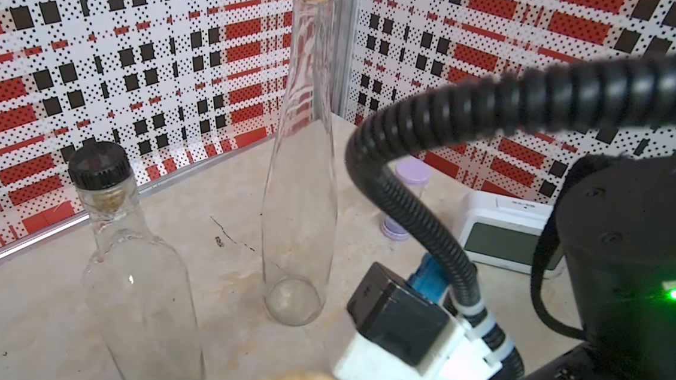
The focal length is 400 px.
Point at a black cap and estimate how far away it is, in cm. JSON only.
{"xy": [98, 164], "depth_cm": 20.3}
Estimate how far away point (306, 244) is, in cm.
38.3
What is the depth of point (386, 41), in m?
0.714
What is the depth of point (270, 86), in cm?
74.4
